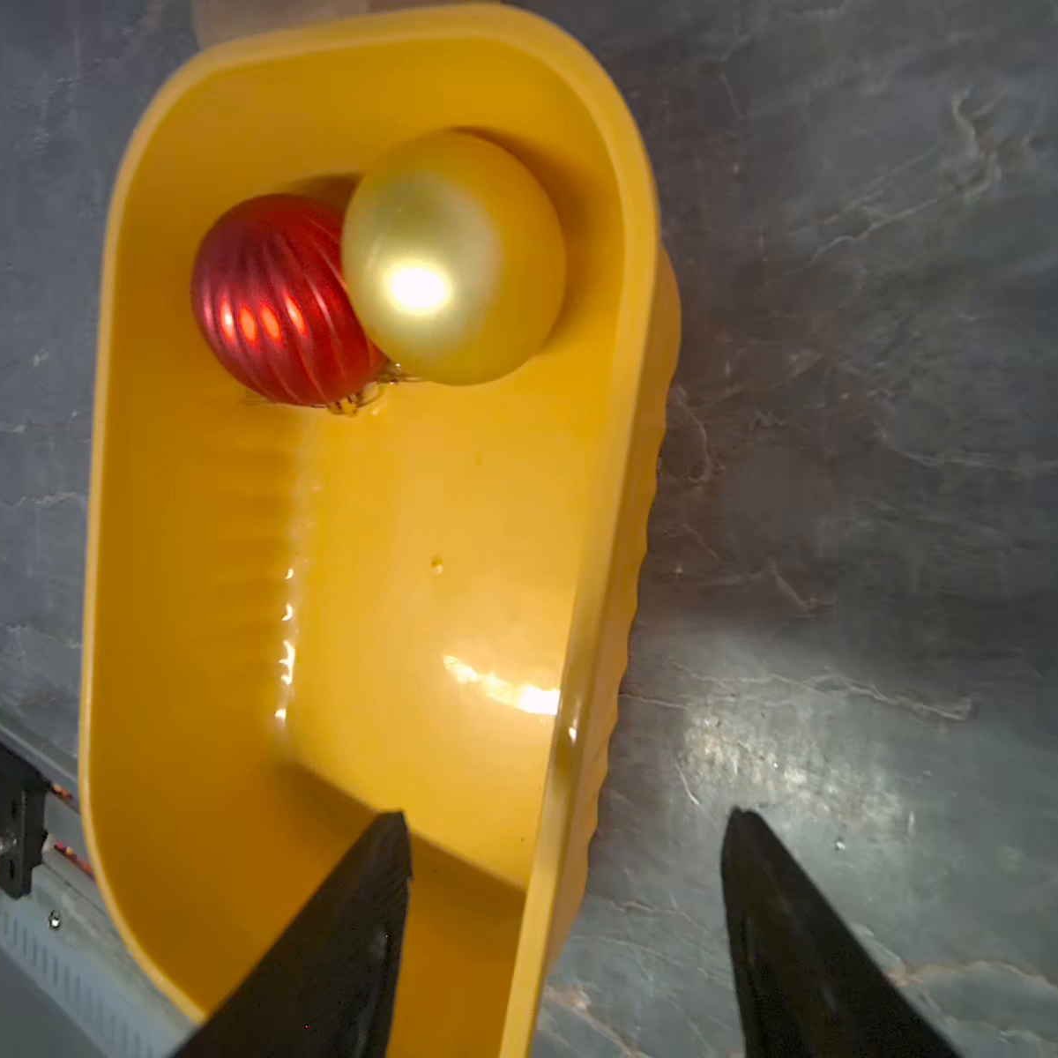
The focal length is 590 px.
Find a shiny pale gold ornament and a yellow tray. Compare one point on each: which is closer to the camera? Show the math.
Shiny pale gold ornament: at (453, 233), depth ≈ 13.7 cm
Yellow tray: at (365, 589), depth ≈ 21.5 cm
Comparison: 13.7 < 21.5
Answer: shiny pale gold ornament
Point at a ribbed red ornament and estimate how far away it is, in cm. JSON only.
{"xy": [271, 306], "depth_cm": 16.3}
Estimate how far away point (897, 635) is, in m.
0.147
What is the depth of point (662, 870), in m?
0.175
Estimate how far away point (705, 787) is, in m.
0.168
